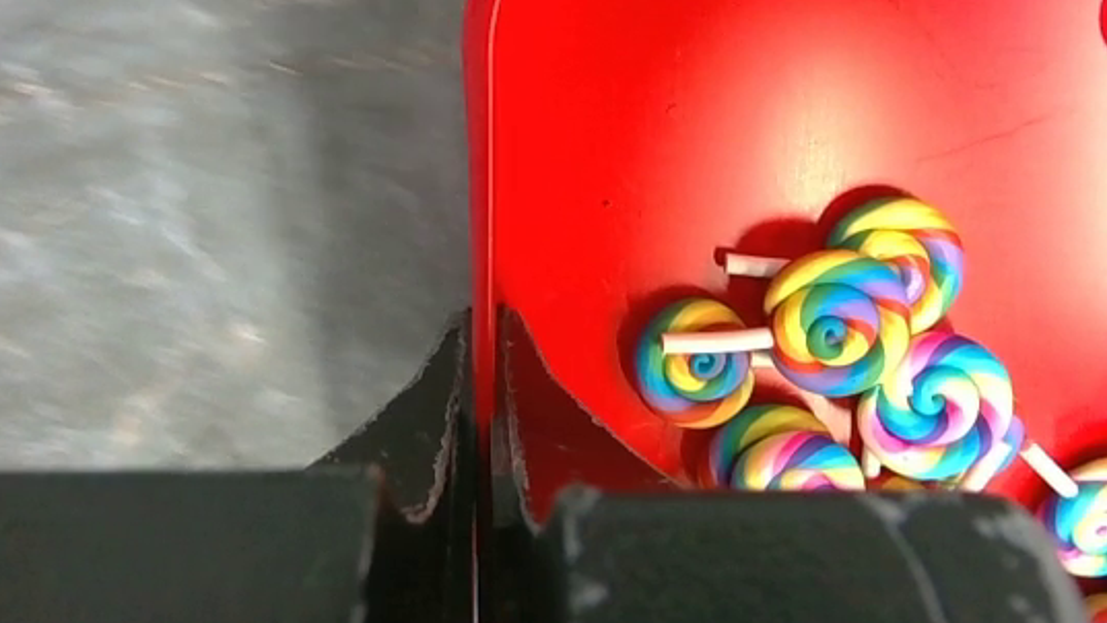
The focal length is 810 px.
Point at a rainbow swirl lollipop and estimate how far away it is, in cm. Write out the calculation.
Location: (693, 390)
Edges: (679, 301), (704, 426)
Size in pixels = sqrt((704 - 679)**2 + (426 - 301)**2) = 127 px
True size ~ 2.4 cm
Depth = focal length * true size / size in pixels = 810 * 2.4 / 127 = 15.3 cm
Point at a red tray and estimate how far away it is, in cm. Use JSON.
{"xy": [728, 38], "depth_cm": 13.9}
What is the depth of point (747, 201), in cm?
14.7
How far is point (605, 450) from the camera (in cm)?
8.4
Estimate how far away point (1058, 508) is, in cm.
16.0
